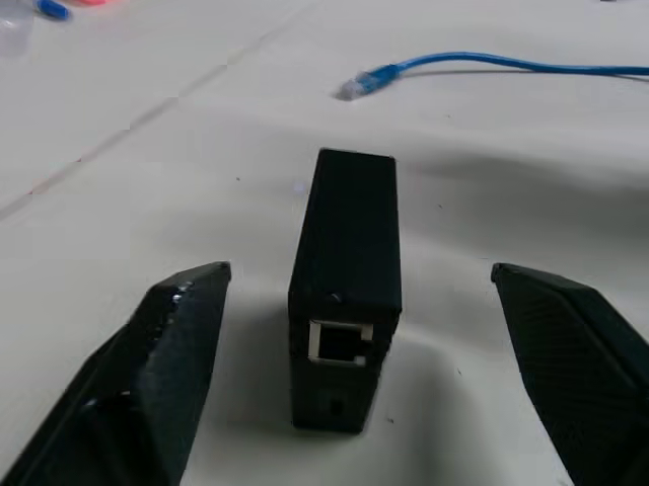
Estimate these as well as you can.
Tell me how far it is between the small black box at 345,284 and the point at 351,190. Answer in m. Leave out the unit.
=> 0.029
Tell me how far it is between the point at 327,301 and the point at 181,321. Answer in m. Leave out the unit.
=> 0.026
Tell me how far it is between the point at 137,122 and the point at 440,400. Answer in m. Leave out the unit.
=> 0.191
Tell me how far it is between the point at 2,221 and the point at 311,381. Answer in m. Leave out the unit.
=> 0.140
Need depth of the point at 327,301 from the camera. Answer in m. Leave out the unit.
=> 0.071
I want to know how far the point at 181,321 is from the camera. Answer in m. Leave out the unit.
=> 0.071
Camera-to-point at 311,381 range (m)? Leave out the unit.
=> 0.084
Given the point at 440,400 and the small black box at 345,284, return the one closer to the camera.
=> small black box at 345,284
